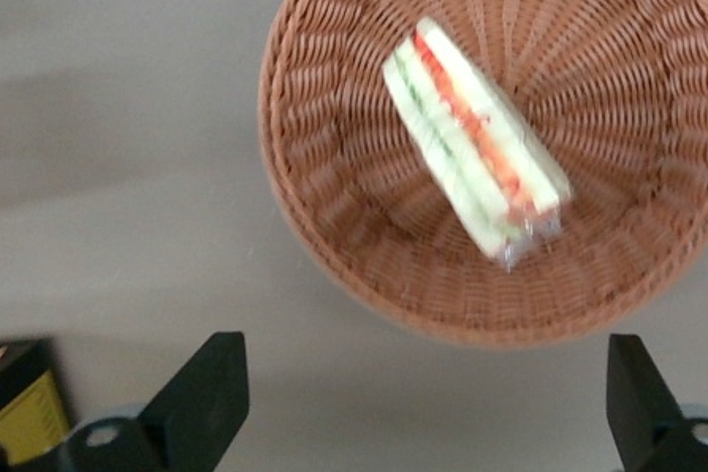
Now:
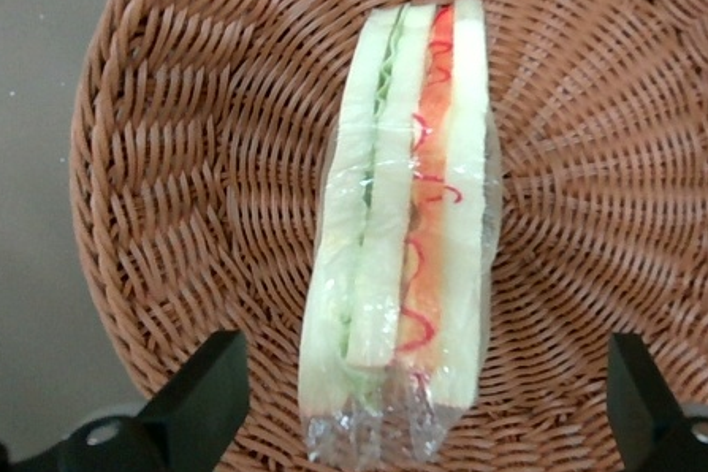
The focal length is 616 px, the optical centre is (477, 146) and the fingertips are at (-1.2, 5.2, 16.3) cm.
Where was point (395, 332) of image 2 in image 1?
[502, 195]
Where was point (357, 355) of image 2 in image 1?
[494, 218]
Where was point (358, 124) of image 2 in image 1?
[419, 124]
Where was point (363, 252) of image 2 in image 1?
[464, 174]
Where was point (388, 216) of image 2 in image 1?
[463, 151]
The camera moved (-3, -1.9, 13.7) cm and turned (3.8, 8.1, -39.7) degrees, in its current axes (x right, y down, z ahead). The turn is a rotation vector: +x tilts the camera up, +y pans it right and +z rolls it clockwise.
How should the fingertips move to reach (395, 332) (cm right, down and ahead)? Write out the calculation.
In image 1: (502, 195)
Lens distortion: small
With the camera's turn undone = (502, 195) rotated by (-3.8, -8.1, 39.7) degrees = (370, 209)
Disparity in y = 209 - 332 = -123 px
Pixels from centre = 209 - 146 = 63 px
Depth = (focal length * move down - pixels from centre * move ahead) / disparity = (616 * (-1.9) - 63 * 13.7) / (-123) = (-1170.4 - 863.1) / (-123) = -2033.5 / (-123) = 16.5 cm
Right of the camera = (x - centre x) * depth / focal length = (395 - 477) * 16.5 / 616 = -2.2 cm
Down from the camera = (y - centre y) * depth / focal length = (332 - 146) * 16.5 / 616 = 5.0 cm
From the fingertips = (right, down, depth) - fingertips = (-2.2, 5.0, 16.5) - (-1.2, 5.2, 16.3) = (-1.0, -0.2, 0.2) cm
Between the fingers? yes
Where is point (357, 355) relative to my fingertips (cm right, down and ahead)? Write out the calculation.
In image 1: (494, 218)
Lens distortion: small
With the camera's turn undone = (494, 218) rotated by (-3.8, -8.1, 39.7) degrees = (348, 222)
Disparity in y = 222 - 355 = -133 px
Pixels from centre = 222 - 146 = 76 px
Depth = (focal length * move down - pixels from centre * move ahead) / disparity = (616 * (-1.9) - 76 * 13.7) / (-133) = (-1170.4 - 1041.2) / (-133) = -2211.6 / (-133) = 16.6 cm
Right of the camera = (x - centre x) * depth / focal length = (357 - 477) * 16.6 / 616 = -3.2 cm
Down from the camera = (y - centre y) * depth / focal length = (355 - 146) * 16.6 / 616 = 5.6 cm
From the fingertips = (right, down, depth) - fingertips = (-3.2, 5.6, 16.6) - (-1.2, 5.2, 16.3) = (-2.0, 0.4, 0.3) cm
Between the fingers? maybe
